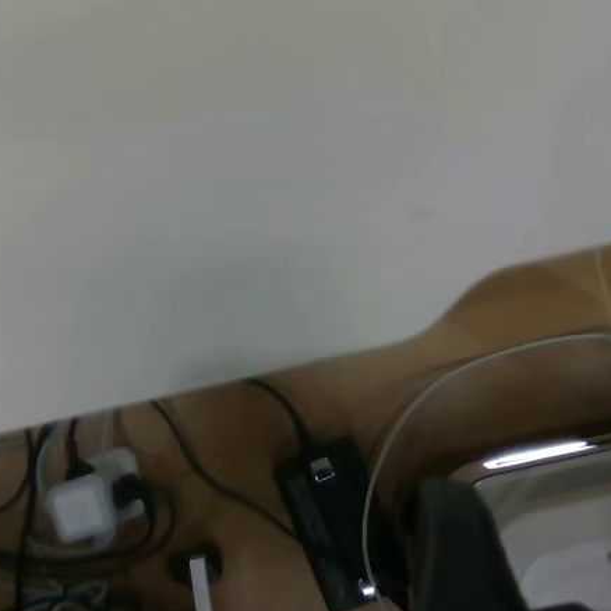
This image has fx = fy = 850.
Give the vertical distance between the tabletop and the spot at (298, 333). Around 0.0 inches.
